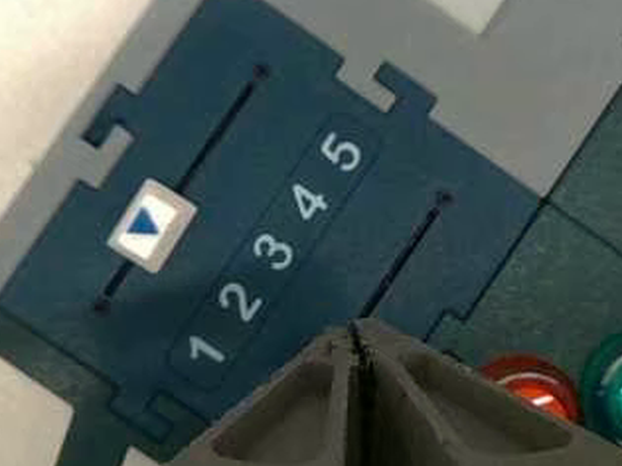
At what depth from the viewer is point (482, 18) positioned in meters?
0.217

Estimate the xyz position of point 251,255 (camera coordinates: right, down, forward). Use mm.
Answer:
(-15, 6, 214)

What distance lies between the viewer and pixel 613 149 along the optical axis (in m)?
0.220

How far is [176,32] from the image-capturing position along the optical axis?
211mm

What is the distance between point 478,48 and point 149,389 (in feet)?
0.392

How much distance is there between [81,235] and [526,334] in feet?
0.376

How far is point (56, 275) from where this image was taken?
0.210 m

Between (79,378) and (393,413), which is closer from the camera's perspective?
(393,413)

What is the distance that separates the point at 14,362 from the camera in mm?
210

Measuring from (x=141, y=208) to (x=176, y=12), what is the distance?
0.168 ft

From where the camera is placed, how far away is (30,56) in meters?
0.211

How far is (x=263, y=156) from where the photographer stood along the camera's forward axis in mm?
213

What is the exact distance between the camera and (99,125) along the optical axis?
0.210 metres

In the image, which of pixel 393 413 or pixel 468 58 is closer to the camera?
pixel 393 413

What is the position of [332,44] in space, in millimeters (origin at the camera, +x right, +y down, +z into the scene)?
(5, -47, 214)

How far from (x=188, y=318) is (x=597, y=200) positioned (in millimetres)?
108

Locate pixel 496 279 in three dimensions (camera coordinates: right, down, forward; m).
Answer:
(0.047, 0.012, 0.219)

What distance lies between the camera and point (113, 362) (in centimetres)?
21.2

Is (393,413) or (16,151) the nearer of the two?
(393,413)

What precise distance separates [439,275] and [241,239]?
0.166ft

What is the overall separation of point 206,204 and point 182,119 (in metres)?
0.022
